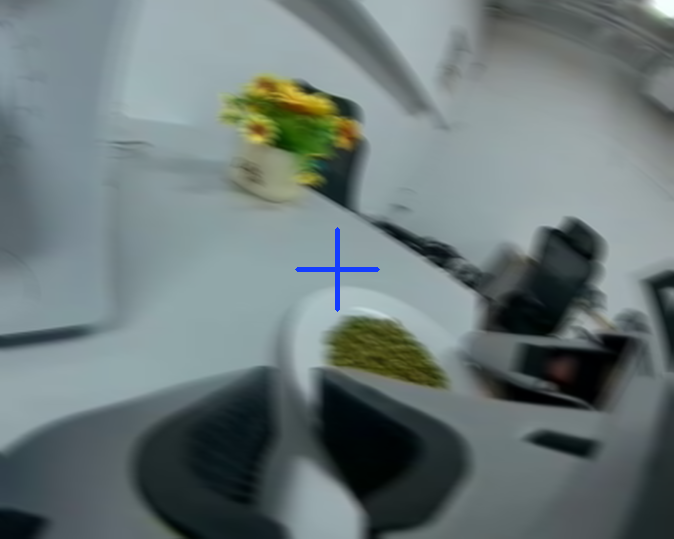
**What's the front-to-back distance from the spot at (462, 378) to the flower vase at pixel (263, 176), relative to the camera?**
It's 134 mm farther away.

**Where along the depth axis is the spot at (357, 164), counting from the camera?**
The spot at (357, 164) sits about 1138 mm away.

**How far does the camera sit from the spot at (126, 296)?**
112 mm from the camera.

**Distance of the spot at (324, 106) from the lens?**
It's 292 mm away.

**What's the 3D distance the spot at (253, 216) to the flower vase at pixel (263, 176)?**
About 82 mm, straight-line.

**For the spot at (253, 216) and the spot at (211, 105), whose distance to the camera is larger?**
The spot at (211, 105) is the farther one.

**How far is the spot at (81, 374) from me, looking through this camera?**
Roughly 68 mm from the viewpoint.

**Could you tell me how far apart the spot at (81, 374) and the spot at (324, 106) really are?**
About 365 mm.

